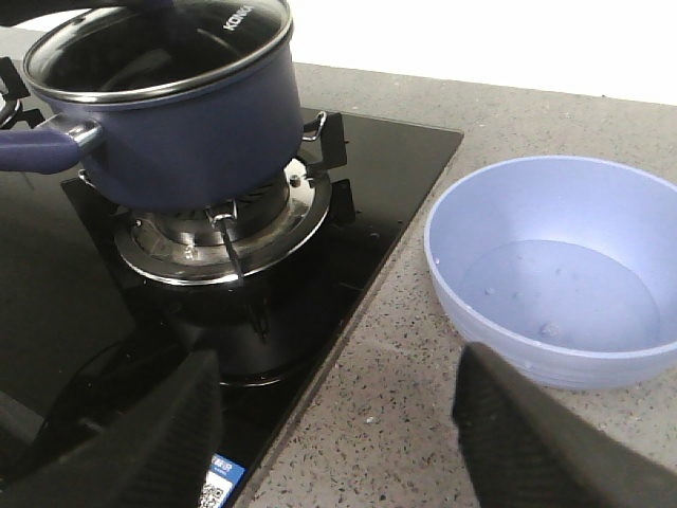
Q1. Which is the far one, the spot at (483,230) or the spot at (186,367)?
A1. spot at (483,230)

Q2. Tell me how far into the scene the spot at (485,121) sits, measured from the camera. I need it in centimetres.
A2. 48.9

Q3. How do the spot at (522,361) and the spot at (208,235) compare, which is closer to the camera?
A3. spot at (522,361)

Q4. If I drew a straight line from the spot at (483,230) to the spot at (40,325), how long would it be, in centimetres?
A4. 31.0

Q5. If I'm looking through this camera, how far away is the spot at (40,325), in centimetres?
A5. 36.2

Q6. I need the actual distance from the spot at (208,235) to the spot at (485,121), not the on-screen one. I need it in centimetres.
A6. 28.0

Q7. Let me know the depth of the spot at (270,257). I need it in centimetres.
A7. 36.8

